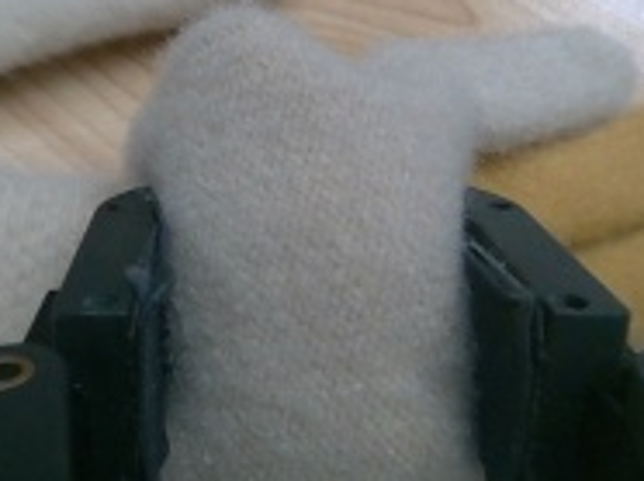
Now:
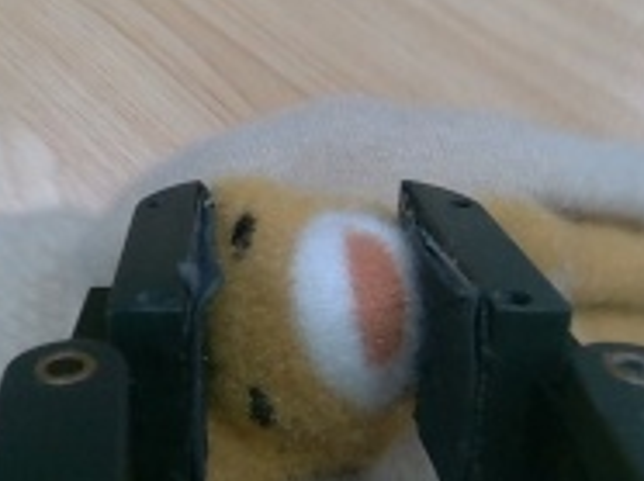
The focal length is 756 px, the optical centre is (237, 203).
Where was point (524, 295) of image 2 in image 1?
on the gripper
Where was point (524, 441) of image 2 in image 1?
on the gripper
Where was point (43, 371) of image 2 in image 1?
on the gripper
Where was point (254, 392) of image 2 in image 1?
moved
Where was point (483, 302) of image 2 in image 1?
on the gripper
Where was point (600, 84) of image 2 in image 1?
out of view
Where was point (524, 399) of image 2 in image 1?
on the gripper
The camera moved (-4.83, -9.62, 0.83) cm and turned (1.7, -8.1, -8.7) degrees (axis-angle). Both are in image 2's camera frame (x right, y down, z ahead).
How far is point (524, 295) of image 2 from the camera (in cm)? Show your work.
In image 1: it moves with the camera, so can't triangulate
Depth: about 7.6 cm
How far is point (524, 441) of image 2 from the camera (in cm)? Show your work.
In image 1: it moves with the camera, so can't triangulate
Depth: about 7.6 cm
